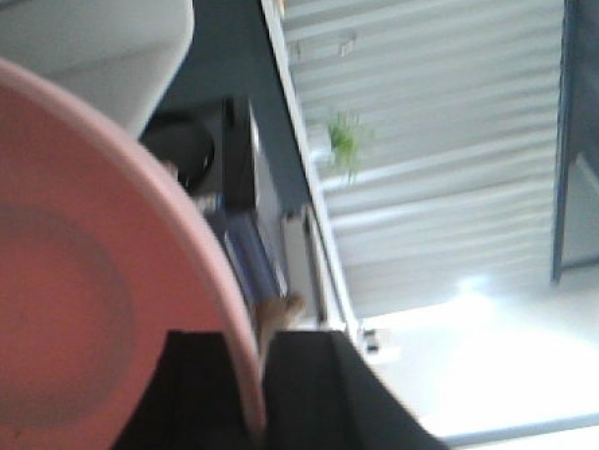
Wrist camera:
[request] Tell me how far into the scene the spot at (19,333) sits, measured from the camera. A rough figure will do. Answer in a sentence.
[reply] From where the picture was taken, the spot at (19,333) is about 16 cm away.
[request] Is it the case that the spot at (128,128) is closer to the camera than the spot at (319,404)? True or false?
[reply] False.
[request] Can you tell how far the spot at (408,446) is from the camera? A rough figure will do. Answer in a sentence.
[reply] The distance from the camera to the spot at (408,446) is 8 cm.
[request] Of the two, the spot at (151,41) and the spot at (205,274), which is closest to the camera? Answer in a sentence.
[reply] From the camera's viewpoint, the closer of the spot at (151,41) and the spot at (205,274) is the spot at (205,274).
